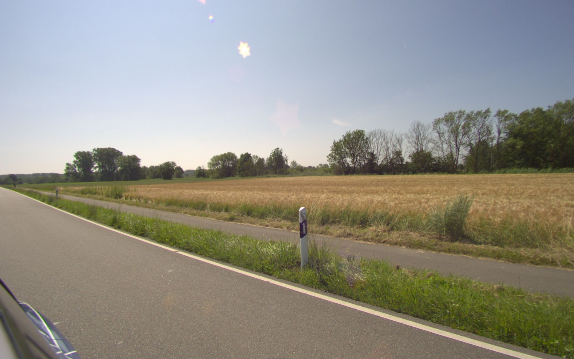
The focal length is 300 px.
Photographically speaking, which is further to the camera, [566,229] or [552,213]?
[552,213]

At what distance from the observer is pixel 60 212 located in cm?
1550

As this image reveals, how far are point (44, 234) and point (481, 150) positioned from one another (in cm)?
8099

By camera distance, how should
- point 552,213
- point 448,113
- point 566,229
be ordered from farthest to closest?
point 448,113
point 552,213
point 566,229

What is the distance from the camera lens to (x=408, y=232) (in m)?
8.20

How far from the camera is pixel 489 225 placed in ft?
24.9

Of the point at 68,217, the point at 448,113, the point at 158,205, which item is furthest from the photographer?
the point at 448,113

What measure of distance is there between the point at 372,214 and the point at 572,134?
252 ft

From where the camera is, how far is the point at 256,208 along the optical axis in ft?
43.2

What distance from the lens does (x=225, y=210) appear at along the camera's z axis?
1438 cm

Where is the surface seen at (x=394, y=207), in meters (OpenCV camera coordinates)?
(4.11, 1.04, 10.95)

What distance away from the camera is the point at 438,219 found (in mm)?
7805

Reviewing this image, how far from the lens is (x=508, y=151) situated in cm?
6767

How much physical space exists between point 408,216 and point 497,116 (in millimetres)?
72647

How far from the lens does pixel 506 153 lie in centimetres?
6821

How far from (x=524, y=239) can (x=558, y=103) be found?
72278mm

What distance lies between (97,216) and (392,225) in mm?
11423

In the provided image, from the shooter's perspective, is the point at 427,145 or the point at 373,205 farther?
the point at 427,145

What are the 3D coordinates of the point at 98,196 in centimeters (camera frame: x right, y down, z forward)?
(-1881, 178, 3051)

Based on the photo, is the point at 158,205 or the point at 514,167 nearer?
the point at 158,205

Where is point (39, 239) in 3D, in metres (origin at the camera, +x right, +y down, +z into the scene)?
(-6.63, 1.61, 8.12)

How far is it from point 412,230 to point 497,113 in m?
75.4

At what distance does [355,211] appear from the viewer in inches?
394
